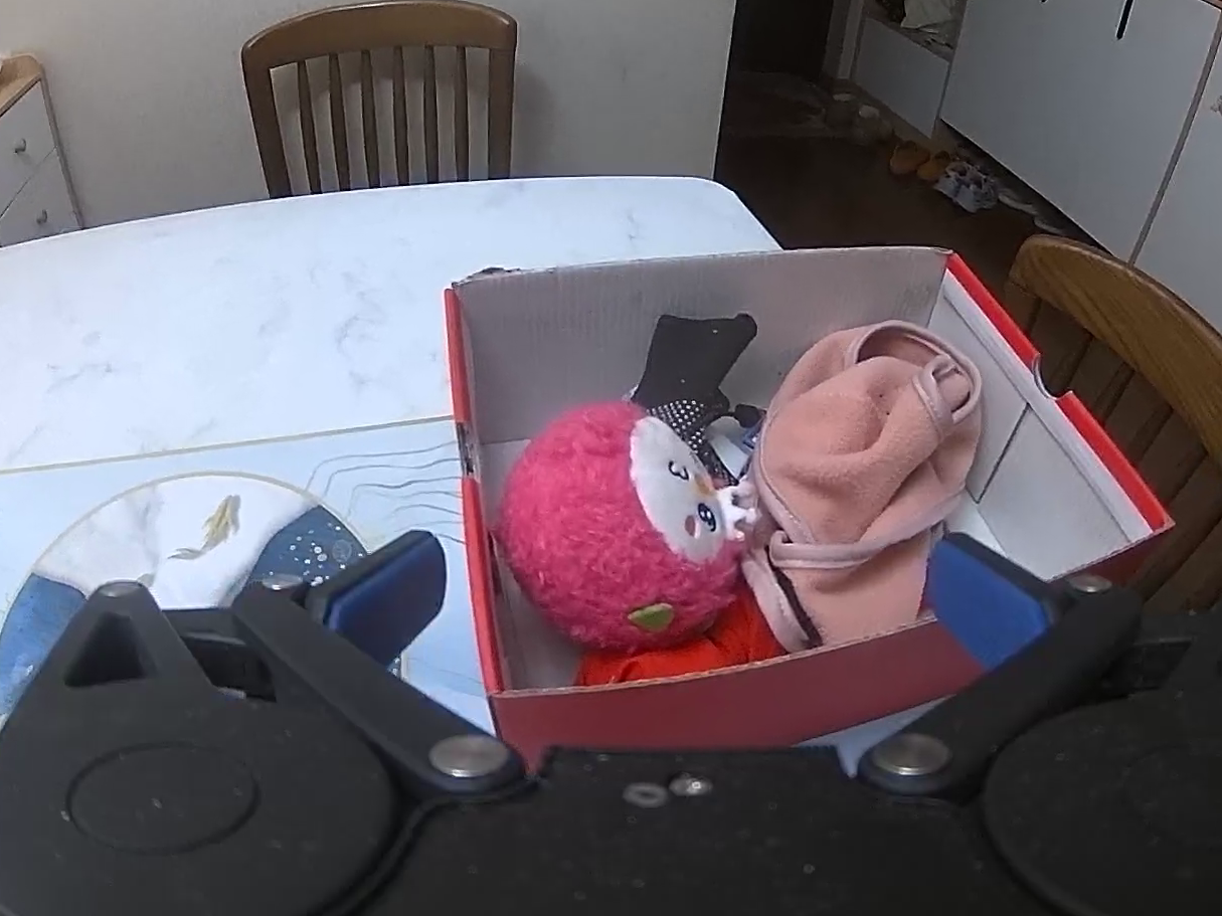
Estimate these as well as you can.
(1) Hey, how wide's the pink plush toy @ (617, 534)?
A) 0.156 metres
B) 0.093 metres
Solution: B
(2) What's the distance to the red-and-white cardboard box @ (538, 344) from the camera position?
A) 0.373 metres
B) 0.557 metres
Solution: A
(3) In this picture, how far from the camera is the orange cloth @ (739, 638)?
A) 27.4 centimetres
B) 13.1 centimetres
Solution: A
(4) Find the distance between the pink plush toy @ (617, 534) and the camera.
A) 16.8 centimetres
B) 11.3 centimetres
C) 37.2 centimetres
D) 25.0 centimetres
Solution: D
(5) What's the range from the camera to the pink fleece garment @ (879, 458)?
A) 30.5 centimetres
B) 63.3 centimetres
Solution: A
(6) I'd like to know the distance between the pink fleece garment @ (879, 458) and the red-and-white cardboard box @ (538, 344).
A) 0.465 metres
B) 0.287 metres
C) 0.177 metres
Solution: C
